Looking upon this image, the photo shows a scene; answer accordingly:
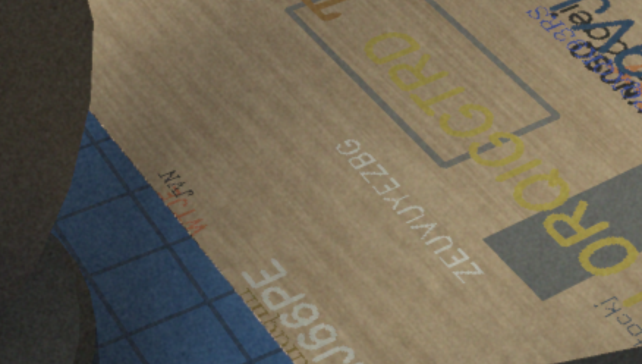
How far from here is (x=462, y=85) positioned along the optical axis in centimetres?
57.6

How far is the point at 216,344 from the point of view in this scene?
48.7cm

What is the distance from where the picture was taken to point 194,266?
1.673 feet

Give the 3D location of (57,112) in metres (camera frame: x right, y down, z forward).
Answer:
(-0.064, -0.017, 0.395)

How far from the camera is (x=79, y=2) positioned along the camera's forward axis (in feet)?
1.278

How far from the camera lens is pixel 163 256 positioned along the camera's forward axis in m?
0.513

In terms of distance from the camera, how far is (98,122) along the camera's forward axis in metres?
0.557

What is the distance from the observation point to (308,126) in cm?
55.7

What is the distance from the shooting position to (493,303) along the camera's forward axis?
501 millimetres

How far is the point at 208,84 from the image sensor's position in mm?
572
